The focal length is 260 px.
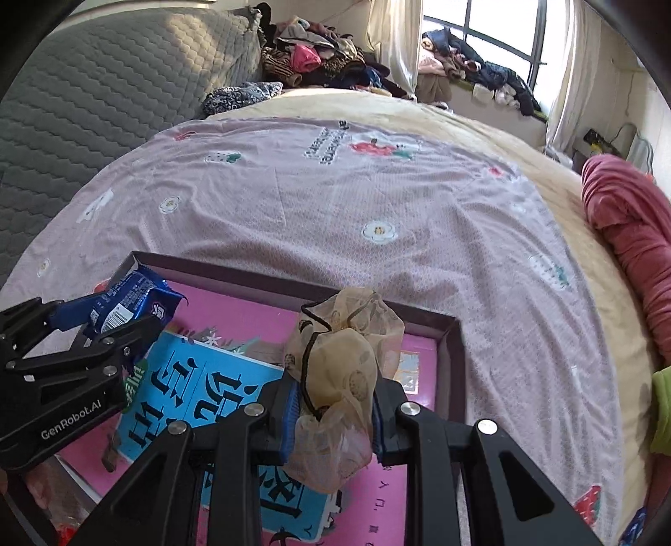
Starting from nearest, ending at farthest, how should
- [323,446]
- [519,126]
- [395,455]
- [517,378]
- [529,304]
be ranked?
[395,455] → [323,446] → [517,378] → [529,304] → [519,126]

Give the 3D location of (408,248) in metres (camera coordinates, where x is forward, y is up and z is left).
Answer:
(0.240, 0.044, -0.073)

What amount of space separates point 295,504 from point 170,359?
0.458ft

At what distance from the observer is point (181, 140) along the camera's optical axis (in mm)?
438

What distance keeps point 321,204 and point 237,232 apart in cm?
9.8

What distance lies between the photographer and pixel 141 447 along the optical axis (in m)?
0.123

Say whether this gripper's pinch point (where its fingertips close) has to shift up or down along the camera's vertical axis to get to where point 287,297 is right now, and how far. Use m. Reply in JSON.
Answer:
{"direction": "up", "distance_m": 0.034}

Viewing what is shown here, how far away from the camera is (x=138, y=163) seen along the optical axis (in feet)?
1.229

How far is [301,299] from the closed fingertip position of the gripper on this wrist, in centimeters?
7.6

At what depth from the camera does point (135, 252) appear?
197 millimetres

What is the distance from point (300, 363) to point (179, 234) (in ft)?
0.775

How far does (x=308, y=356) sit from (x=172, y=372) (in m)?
0.134

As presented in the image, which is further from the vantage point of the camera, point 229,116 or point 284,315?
point 229,116

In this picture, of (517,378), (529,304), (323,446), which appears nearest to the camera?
(323,446)

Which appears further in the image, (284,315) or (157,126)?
(157,126)

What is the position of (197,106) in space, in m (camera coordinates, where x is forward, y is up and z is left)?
(0.680, 0.708, 0.513)

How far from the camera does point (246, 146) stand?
387 millimetres

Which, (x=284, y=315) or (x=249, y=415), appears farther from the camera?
(x=284, y=315)

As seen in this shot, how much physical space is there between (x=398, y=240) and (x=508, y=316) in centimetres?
13.4

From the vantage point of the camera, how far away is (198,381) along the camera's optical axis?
6.34 inches

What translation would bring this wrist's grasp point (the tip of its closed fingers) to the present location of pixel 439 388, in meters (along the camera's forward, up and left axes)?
(0.033, -0.030, -0.074)

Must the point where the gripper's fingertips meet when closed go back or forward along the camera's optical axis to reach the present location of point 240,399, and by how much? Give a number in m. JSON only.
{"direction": "forward", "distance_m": 0.027}

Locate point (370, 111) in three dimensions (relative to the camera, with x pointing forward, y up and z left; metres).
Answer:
(0.698, 0.608, -0.125)

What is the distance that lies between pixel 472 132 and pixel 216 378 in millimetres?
1020

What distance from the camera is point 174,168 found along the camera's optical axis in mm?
346

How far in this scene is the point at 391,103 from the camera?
0.851 m

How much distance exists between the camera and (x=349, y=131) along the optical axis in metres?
0.467
